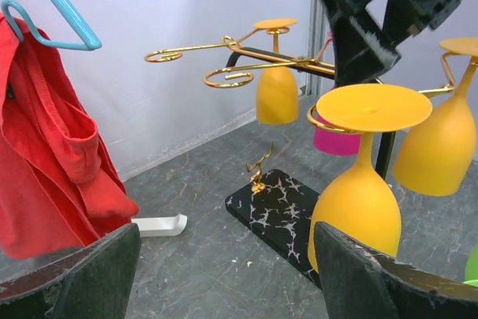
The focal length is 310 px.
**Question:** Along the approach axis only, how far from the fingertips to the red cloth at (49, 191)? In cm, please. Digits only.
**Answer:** 12.2

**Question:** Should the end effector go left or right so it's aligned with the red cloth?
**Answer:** left

